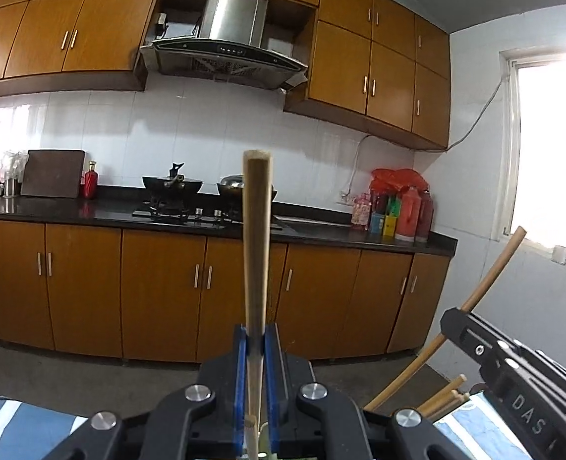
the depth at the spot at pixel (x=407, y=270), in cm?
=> approximately 169.0 centimeters
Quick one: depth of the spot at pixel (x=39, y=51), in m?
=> approximately 1.010 meters
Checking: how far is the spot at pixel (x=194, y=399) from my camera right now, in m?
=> approximately 0.068 meters
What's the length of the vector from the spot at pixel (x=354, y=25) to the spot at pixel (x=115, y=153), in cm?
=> approximately 165.0 centimeters
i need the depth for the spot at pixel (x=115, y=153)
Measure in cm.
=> approximately 159.3 centimeters
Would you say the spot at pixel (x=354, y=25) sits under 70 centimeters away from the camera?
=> no
